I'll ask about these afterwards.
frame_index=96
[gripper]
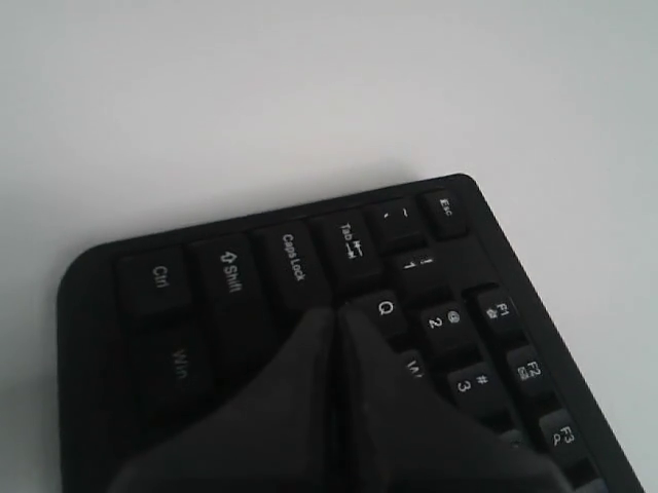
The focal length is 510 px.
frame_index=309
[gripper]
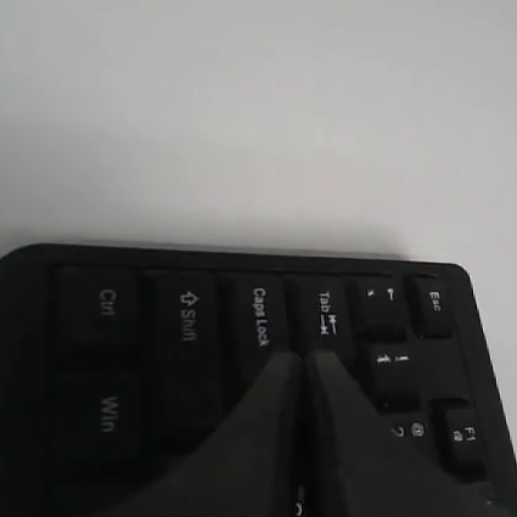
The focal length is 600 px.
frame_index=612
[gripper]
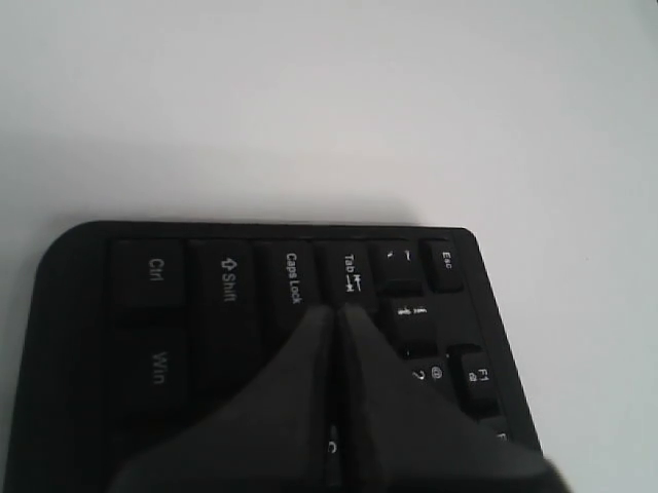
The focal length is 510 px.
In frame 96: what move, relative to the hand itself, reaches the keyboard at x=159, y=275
Left: 47 millimetres; up: 12 millimetres; forward: 25 millimetres

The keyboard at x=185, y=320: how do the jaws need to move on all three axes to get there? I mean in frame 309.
Left: 27 millimetres; up: 10 millimetres; forward: 28 millimetres

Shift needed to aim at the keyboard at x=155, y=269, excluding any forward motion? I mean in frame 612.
Left: 46 millimetres; up: 17 millimetres

